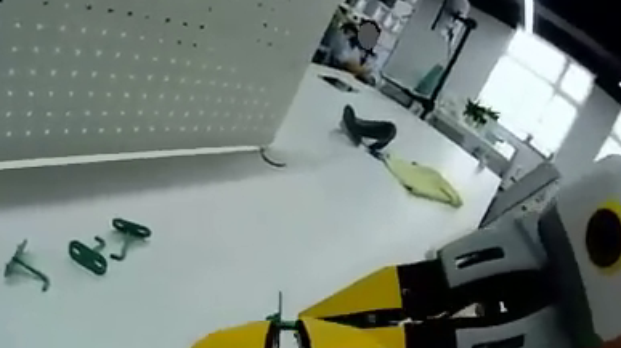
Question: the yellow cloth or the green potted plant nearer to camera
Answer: the yellow cloth

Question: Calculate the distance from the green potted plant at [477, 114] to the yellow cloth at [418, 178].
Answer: 132 inches

